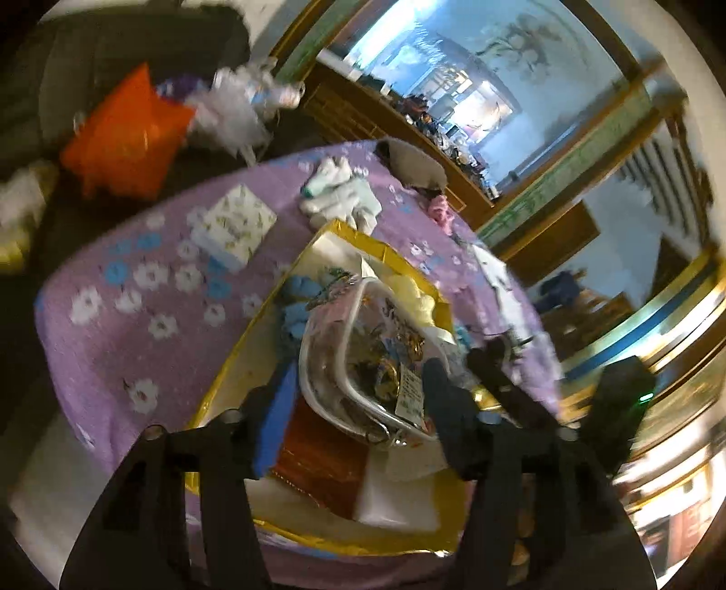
Input: Depth reading at the surface at (x=582, y=333)? Reply in plain English.
Output: Relative to the camera, the surface at (x=582, y=333) sits at a depth of 2.712 metres.
Input: For this image, determine the depth of the surface at (x=380, y=238). Reply in plain English.
Output: The surface at (x=380, y=238) appears at a camera distance of 0.397 metres.
Input: What's the z-distance of the surface at (x=354, y=87) from the camera? Reply in plain English.
Output: The surface at (x=354, y=87) sits 1.038 metres from the camera.
